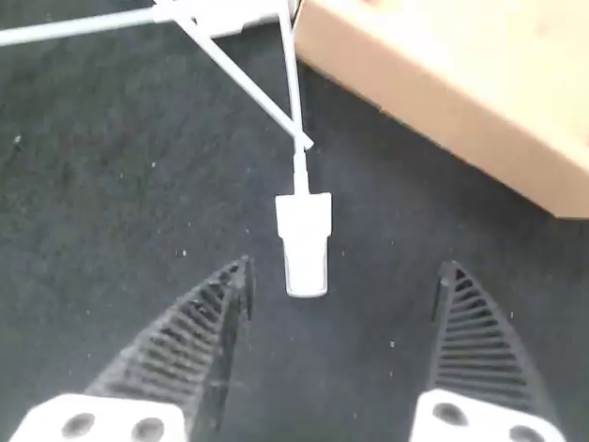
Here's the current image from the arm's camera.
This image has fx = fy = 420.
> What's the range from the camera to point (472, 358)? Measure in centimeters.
About 9.2 centimeters.
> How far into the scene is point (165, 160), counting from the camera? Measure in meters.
About 0.185 meters.
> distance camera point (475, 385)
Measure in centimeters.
About 8.5 centimeters.
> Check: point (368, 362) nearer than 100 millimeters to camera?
No.
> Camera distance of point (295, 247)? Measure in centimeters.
About 18.2 centimeters.
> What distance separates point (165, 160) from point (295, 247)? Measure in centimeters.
About 6.8 centimeters.
